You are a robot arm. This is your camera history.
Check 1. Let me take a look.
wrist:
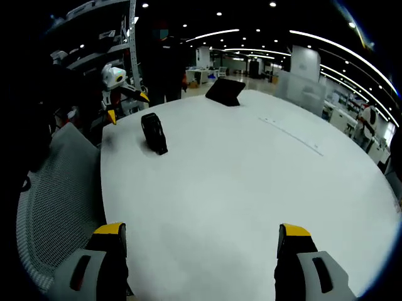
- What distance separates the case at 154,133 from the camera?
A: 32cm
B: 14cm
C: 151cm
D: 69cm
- A
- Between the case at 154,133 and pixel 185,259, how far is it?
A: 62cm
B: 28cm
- B
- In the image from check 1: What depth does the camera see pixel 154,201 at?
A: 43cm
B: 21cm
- B
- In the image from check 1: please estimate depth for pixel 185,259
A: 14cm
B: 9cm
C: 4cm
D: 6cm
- A
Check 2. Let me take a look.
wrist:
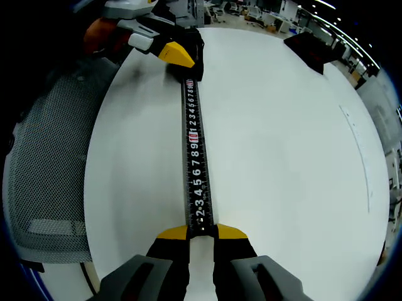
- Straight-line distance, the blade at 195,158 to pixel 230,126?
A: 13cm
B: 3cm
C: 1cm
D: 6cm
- D
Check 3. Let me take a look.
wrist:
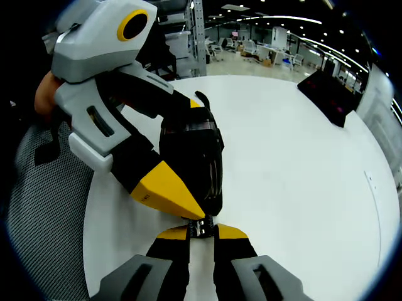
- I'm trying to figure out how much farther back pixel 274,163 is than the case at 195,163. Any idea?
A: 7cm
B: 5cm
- A
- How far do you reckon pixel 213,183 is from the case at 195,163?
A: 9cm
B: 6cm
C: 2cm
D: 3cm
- C
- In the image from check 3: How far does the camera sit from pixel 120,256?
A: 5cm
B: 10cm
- B
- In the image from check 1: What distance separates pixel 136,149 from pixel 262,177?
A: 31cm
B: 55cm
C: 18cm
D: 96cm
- A
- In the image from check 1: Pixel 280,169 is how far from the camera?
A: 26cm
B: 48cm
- A
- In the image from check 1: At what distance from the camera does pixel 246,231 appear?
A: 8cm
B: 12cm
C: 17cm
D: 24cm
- C
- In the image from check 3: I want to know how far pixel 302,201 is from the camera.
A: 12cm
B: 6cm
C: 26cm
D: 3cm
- A
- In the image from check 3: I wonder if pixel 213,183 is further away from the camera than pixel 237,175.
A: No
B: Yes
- A
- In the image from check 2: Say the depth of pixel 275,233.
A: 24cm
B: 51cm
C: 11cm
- C
